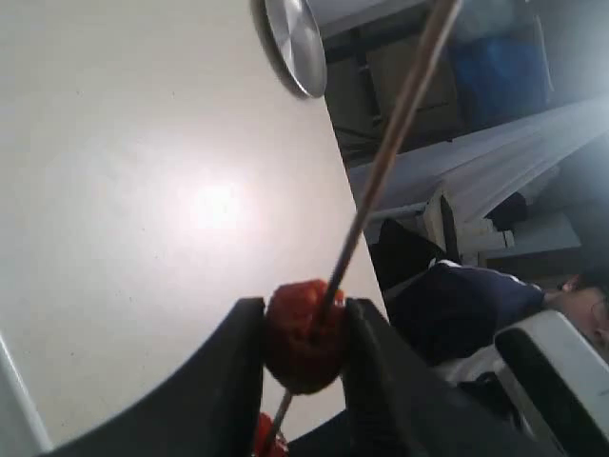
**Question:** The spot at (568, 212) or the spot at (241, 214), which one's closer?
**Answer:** the spot at (241, 214)

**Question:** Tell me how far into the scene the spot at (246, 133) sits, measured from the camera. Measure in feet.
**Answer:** 1.7 ft

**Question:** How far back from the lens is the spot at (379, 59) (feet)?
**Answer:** 12.7 ft

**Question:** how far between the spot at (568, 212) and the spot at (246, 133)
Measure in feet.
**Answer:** 10.3 ft

